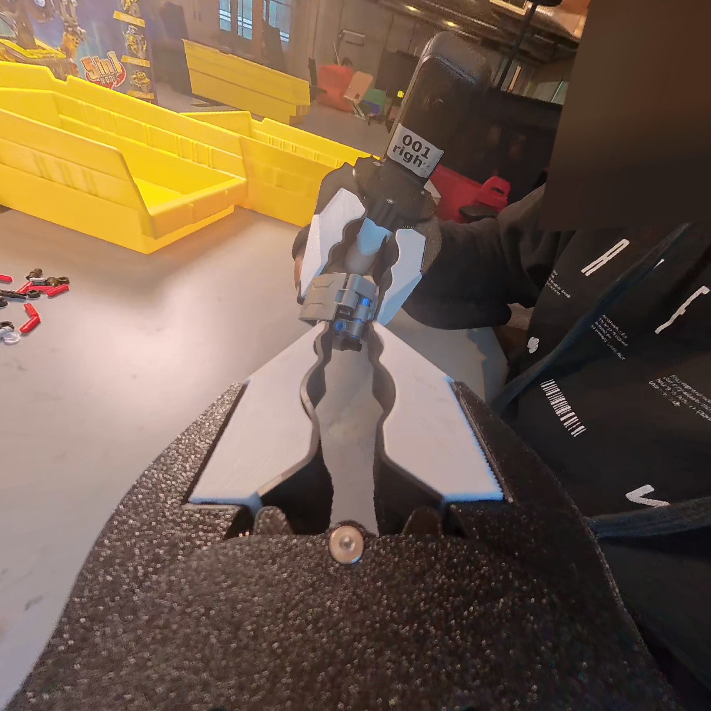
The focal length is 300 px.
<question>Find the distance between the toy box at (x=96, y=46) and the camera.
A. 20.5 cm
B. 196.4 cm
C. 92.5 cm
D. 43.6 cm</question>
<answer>D</answer>
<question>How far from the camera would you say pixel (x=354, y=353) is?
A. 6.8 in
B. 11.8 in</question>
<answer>B</answer>
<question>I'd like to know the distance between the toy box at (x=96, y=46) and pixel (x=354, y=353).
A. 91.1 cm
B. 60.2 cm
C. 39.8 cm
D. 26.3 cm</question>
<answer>B</answer>
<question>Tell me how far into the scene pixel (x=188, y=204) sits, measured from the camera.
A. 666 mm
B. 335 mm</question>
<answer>B</answer>
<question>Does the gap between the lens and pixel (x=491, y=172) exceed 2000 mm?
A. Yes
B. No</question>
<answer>B</answer>
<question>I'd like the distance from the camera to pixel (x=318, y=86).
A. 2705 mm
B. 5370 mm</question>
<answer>A</answer>
